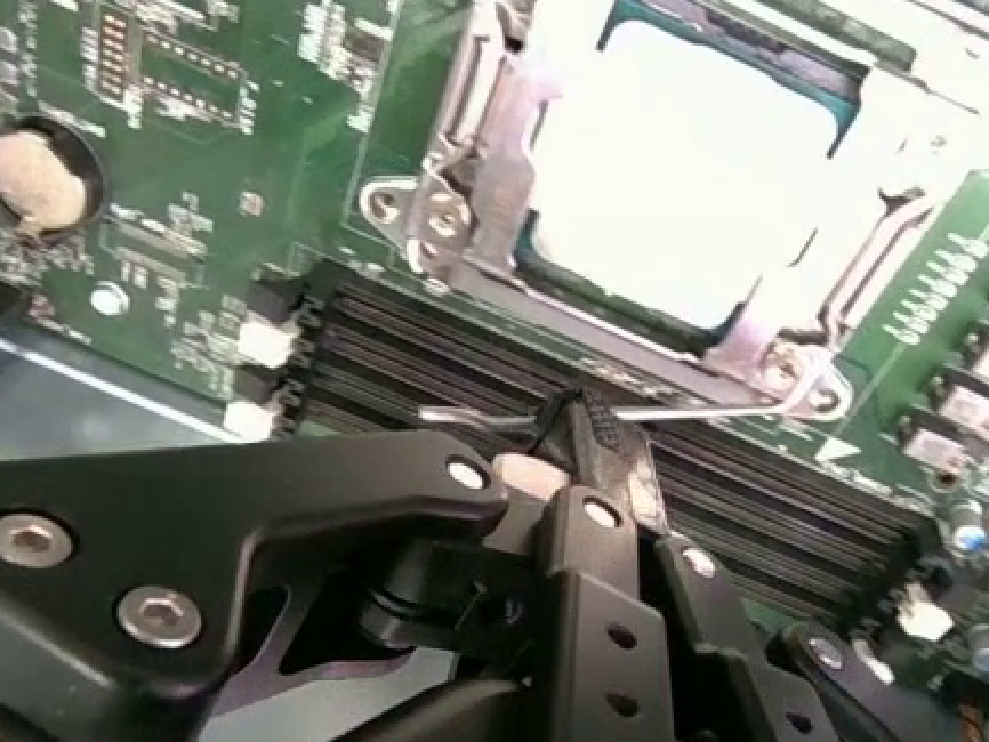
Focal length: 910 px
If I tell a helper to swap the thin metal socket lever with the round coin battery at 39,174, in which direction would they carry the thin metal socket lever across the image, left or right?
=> Left
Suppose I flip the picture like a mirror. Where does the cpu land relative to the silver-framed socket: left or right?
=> Left
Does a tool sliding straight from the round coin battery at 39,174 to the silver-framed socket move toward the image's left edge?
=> No
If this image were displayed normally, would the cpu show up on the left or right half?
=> Right
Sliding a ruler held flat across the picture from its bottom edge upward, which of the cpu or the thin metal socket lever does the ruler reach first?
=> The thin metal socket lever
